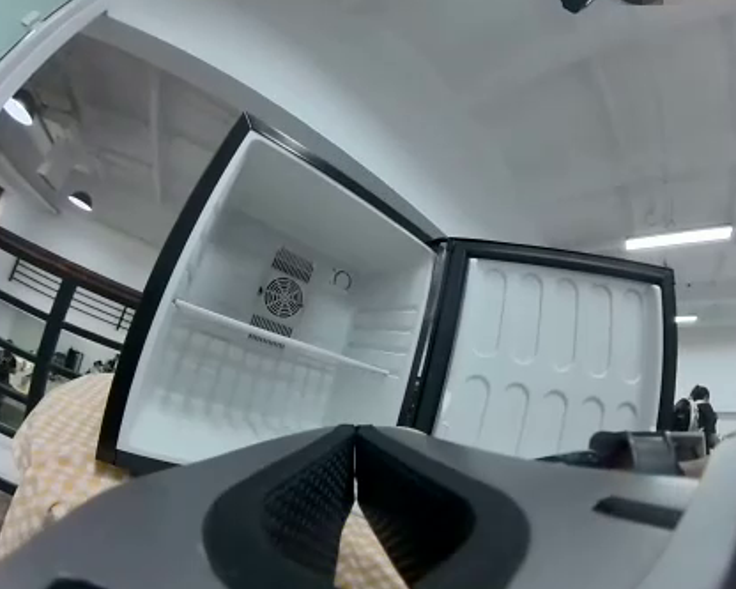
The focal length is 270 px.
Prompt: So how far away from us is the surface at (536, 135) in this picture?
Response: Somewhere near 241.9 cm.

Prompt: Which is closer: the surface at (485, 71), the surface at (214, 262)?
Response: That would be the surface at (214, 262).

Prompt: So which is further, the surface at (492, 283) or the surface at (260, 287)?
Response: The surface at (260, 287) lies farther out.

